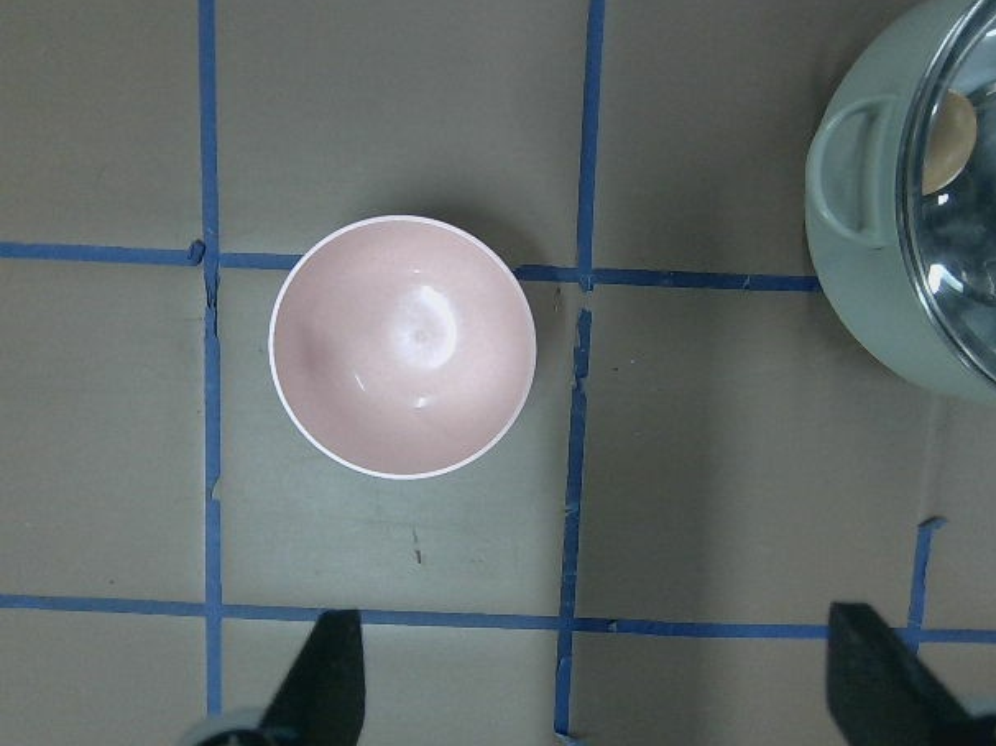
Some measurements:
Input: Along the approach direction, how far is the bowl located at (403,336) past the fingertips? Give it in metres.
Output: 0.333
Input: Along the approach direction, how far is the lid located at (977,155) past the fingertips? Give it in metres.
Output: 0.300
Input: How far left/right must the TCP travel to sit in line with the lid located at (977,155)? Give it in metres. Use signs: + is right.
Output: +0.250
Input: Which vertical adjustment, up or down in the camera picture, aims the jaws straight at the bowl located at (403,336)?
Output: up
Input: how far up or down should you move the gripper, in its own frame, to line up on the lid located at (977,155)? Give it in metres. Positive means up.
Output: +0.143
